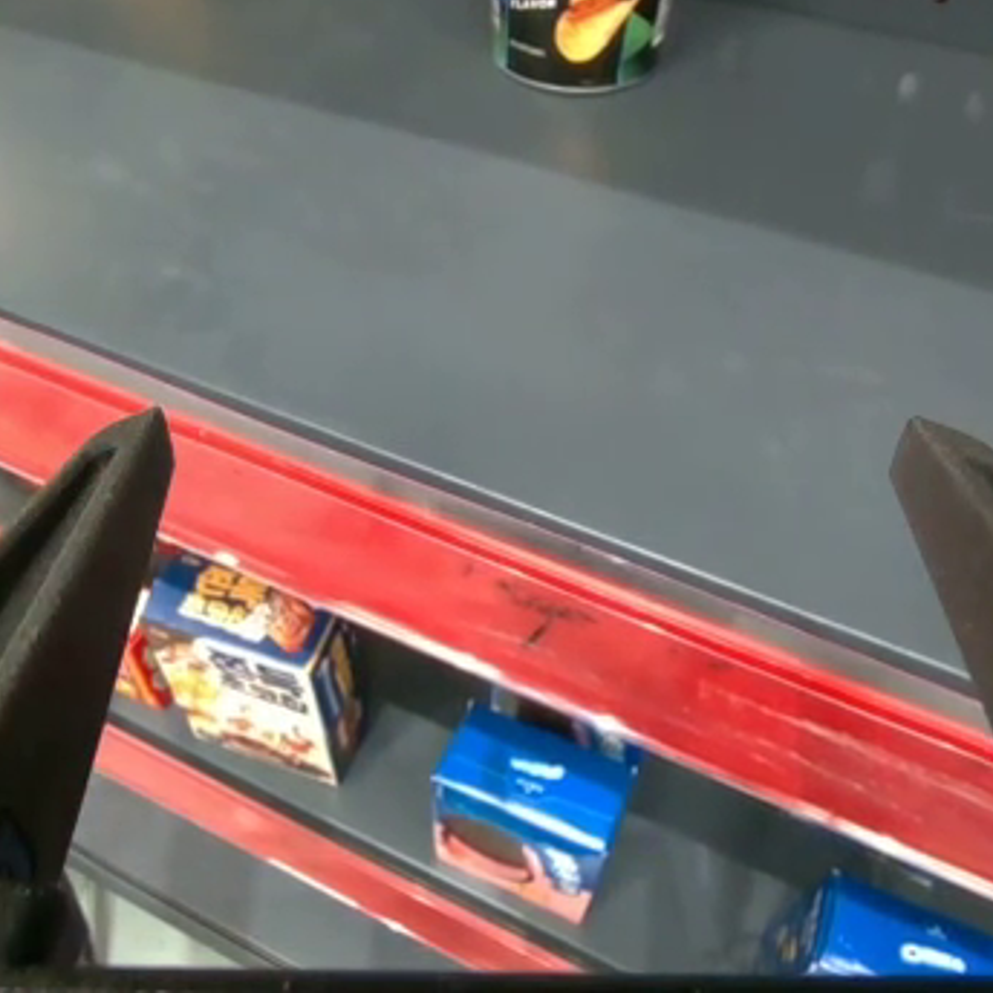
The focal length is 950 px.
Could you tell me the width of the dark blue cracker box at (529, 795)? Use a full sentence. Answer: The estimated width of the dark blue cracker box at (529, 795) is 3.6 inches.
Guess how far the dark blue cracker box at (529, 795) is from the lens. Use a full sentence. Answer: Relative to the camera, the dark blue cracker box at (529, 795) sits at a depth of 18.1 inches.
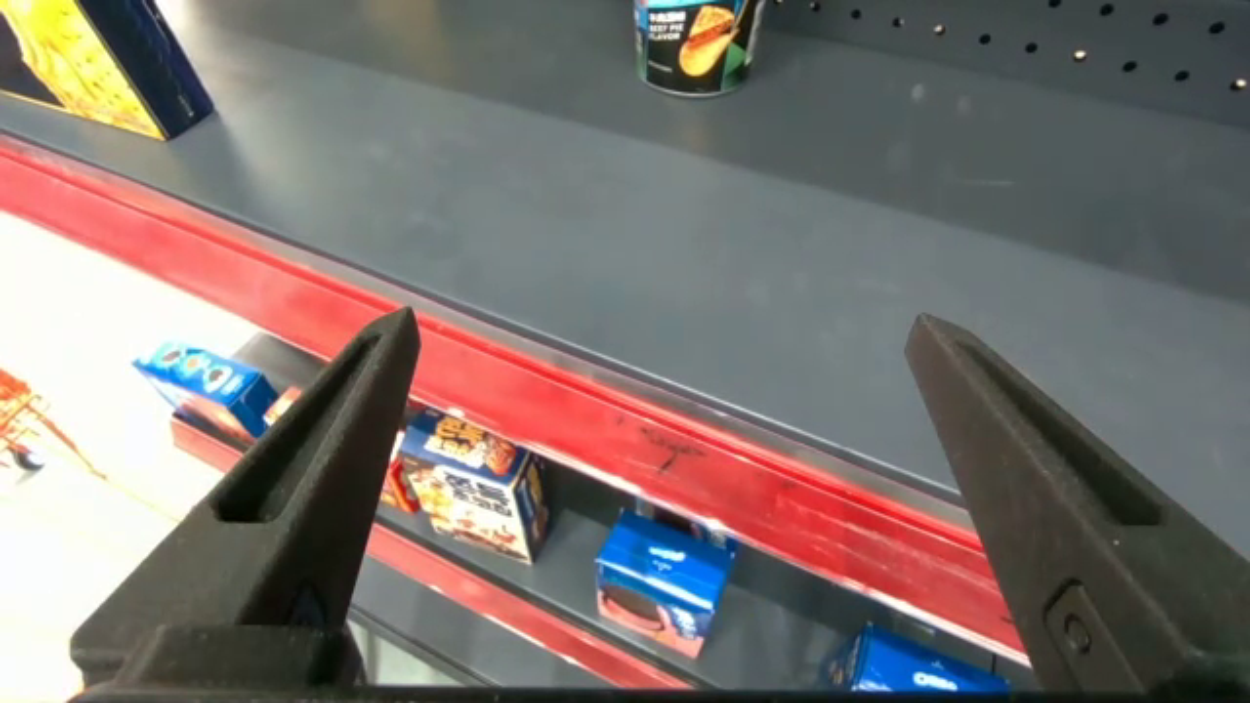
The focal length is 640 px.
Guess how far the dark blue cracker box at (219, 391) is from the lens. Use a full sentence. Answer: Relative to the camera, the dark blue cracker box at (219, 391) sits at a depth of 24.4 inches.
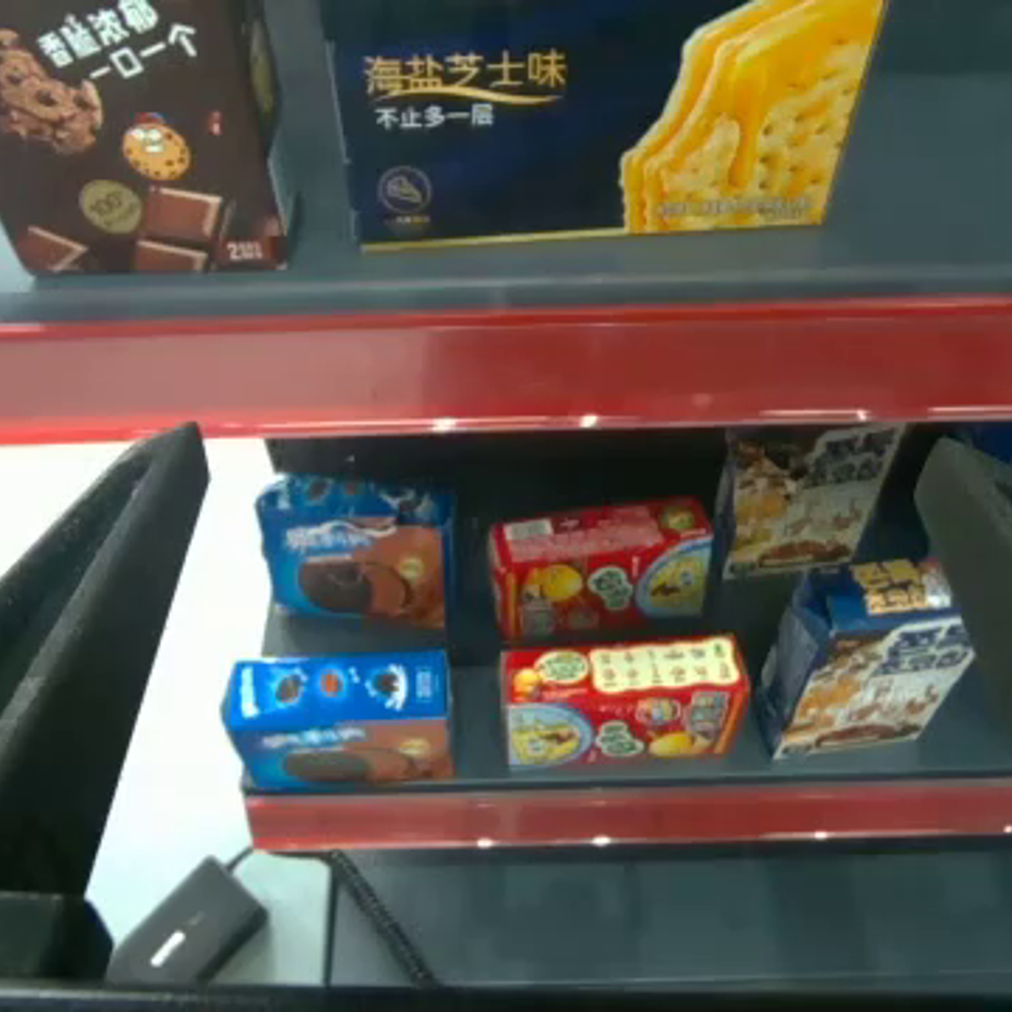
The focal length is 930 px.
Guess how far the cracker box at (622, 701) is from the lens. Use a full sentence. Answer: Relative to the camera, the cracker box at (622, 701) sits at a depth of 21.5 inches.
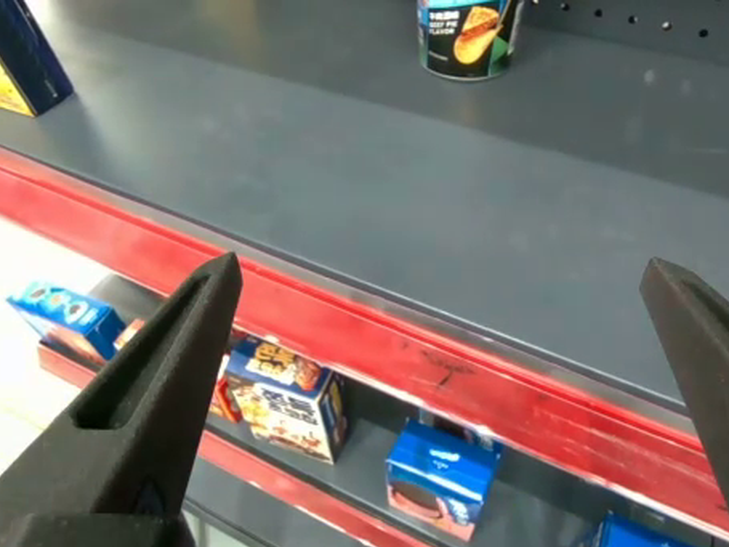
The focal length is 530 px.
Guess how far the dark blue cracker box at (77, 321) is from the lens. Use a full sentence. Answer: Relative to the camera, the dark blue cracker box at (77, 321) sits at a depth of 24.4 inches.
